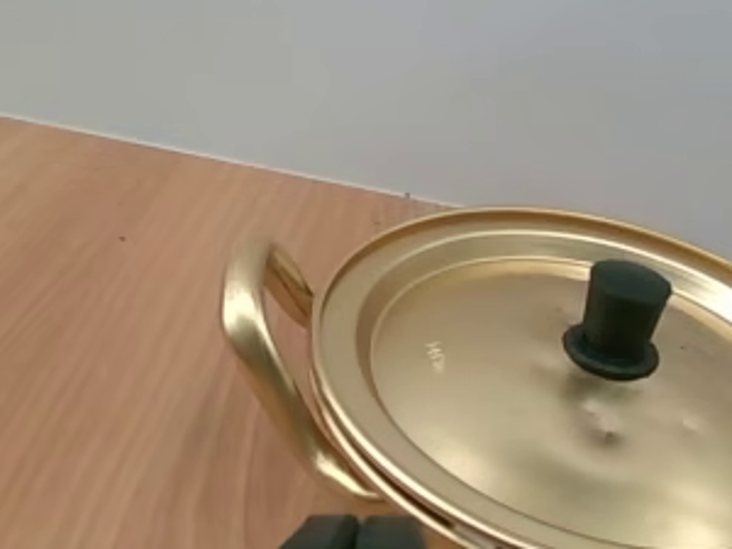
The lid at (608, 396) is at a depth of 24.6 centimeters.
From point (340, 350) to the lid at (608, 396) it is 7.2 centimeters.
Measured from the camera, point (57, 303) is 37.7 centimeters away.
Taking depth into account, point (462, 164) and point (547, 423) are 25.7 centimeters apart.
